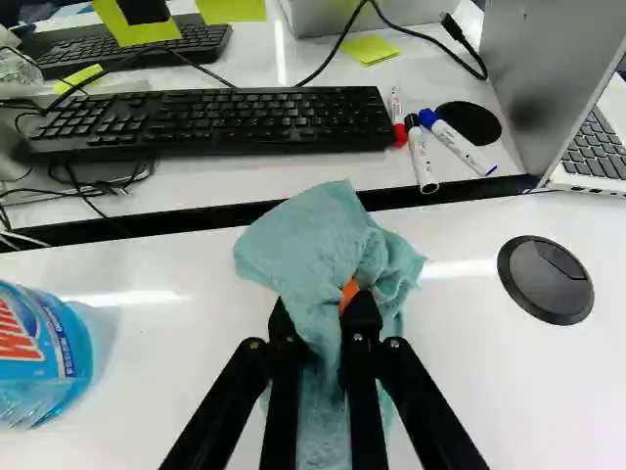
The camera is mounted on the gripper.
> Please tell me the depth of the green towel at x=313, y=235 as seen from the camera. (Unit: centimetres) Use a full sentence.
From the viewpoint of this photo, the green towel at x=313, y=235 is 12.0 cm away.
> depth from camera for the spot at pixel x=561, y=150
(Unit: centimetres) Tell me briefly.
The depth of the spot at pixel x=561, y=150 is 21.1 cm.
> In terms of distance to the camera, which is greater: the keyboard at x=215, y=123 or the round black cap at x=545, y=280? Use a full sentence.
Checking the keyboard at x=215, y=123 against the round black cap at x=545, y=280, the farther from the camera turns out to be the keyboard.
